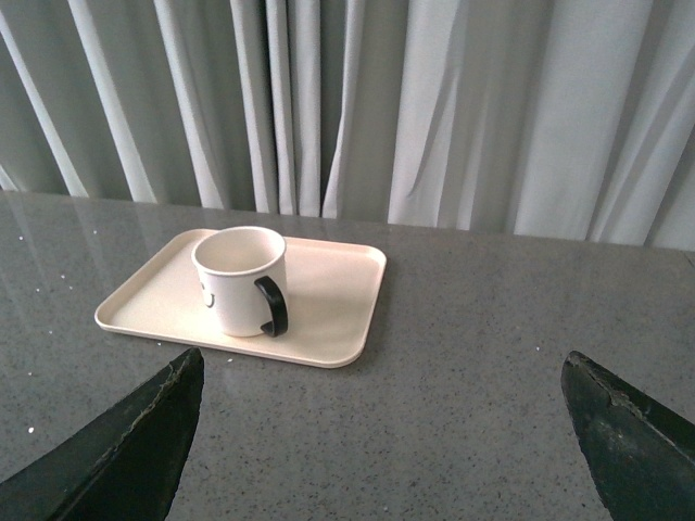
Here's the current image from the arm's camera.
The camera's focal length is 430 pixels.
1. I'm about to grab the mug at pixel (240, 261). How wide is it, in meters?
Around 0.082 m
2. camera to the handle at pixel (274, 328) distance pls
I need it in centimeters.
Around 42.0 cm
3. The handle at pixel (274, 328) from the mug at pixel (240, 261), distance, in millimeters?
Around 104 mm
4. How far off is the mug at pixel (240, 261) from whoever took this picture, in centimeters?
Around 48.4 cm
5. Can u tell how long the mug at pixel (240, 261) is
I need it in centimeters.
Around 11.9 cm
